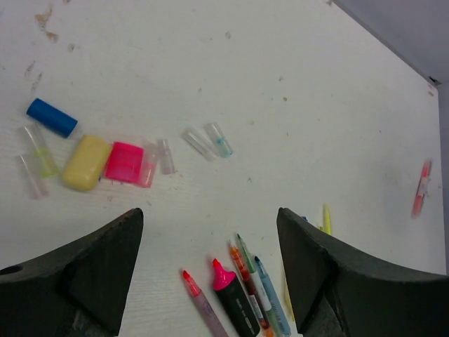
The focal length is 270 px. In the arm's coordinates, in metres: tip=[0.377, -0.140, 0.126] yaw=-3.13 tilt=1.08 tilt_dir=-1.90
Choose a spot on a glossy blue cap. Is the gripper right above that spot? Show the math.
Glossy blue cap: at (52, 117)
Spot straight below the gripper: (148, 213)
Offset right in the picture ~ -0.079 m
Offset up in the picture ~ 0.070 m
Picture right, in the arm's axes = (cos(yaw), sin(yaw)) = (cos(-3.13), sin(-3.13)) = (-1.000, -0.012)
Picture up, in the arm's axes = (-sin(yaw), cos(yaw)) = (0.012, -1.000)
Move = offset right * picture right + offset up * picture up = -0.079 * (-1.000, -0.012) + 0.070 * (0.012, -1.000) = (0.080, -0.069) m
Target = tip + move = (0.377, -0.140) + (0.080, -0.069) = (0.457, -0.209) m
Distance to move = sqrt(0.080**2 + (-0.069)**2) = 0.106 m
Lined up (within 0.02 m)? 0.106 >= 0.02, so no
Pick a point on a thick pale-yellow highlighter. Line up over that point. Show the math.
Thick pale-yellow highlighter: at (86, 164)
Spot straight below the gripper: (148, 213)
Offset right in the picture ~ -0.055 m
Offset up in the picture ~ 0.037 m
Picture right, in the arm's axes = (cos(yaw), sin(yaw)) = (cos(-3.13), sin(-3.13)) = (-1.000, -0.012)
Picture up, in the arm's axes = (-sin(yaw), cos(yaw)) = (0.012, -1.000)
Move = offset right * picture right + offset up * picture up = -0.055 * (-1.000, -0.012) + 0.037 * (0.012, -1.000) = (0.055, -0.036) m
Target = tip + move = (0.377, -0.140) + (0.055, -0.036) = (0.432, -0.176) m
Distance to move = sqrt(0.055**2 + (-0.036)**2) = 0.066 m
Lined up to begin with (within 0.02 m)? 0.066 >= 0.02, so no
